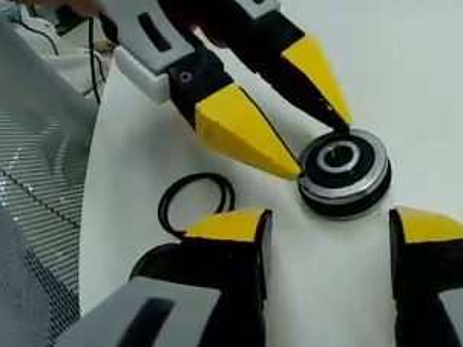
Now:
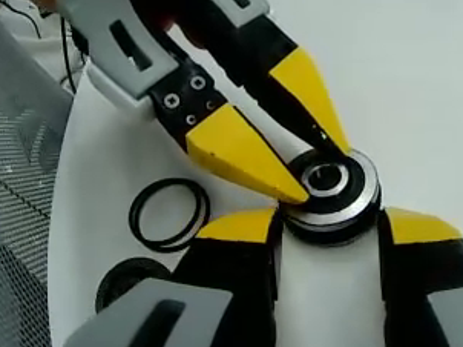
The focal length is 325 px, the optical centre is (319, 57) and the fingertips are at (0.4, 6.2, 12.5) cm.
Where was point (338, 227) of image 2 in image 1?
[349, 199]
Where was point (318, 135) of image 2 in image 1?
[324, 108]
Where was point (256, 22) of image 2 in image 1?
[270, 15]
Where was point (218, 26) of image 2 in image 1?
[238, 17]
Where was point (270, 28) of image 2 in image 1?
[281, 19]
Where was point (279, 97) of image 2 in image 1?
[290, 76]
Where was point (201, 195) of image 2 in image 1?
[226, 187]
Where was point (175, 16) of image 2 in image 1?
[199, 20]
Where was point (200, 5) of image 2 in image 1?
[222, 2]
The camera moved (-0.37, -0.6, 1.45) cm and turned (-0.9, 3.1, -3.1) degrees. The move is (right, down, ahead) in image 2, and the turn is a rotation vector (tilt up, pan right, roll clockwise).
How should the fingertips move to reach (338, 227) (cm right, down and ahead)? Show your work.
In image 1: (349, 199)
Lens distortion: too large to triangulate
Estimated depth ~ 11.2 cm
Right of the camera ~ 0.7 cm
Down from the camera ~ 6.4 cm
From the fingertips = (right, down, depth) - fingertips = (0.7, 6.4, 11.2) - (0.4, 6.2, 12.5) = (0.3, 0.2, -1.3) cm
Between the fingers? yes
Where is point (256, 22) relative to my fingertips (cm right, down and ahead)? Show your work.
In image 1: (270, 15)
Lens distortion: too large to triangulate
Estimated depth ~ 14.5 cm
Right of the camera = (x - centre x) * depth / focal length = (256 - 319) * 14.5 / 325 = -2.8 cm
Down from the camera = (y - centre y) * depth / focal length = (22 - 57) * 14.5 / 325 = -1.6 cm
From the fingertips = (right, down, depth) - fingertips = (-2.8, -1.6, 14.5) - (0.4, 6.2, 12.5) = (-3.2, -7.8, 2.0) cm
Between the fingers? no
